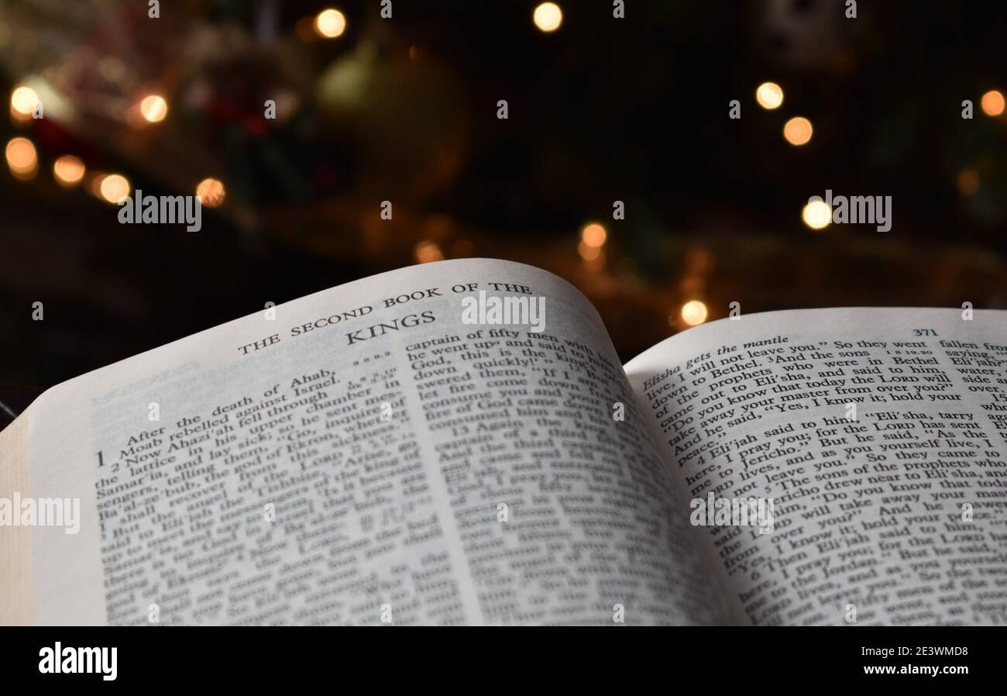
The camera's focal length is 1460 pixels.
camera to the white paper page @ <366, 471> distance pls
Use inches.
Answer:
It's 11.4 inches away.
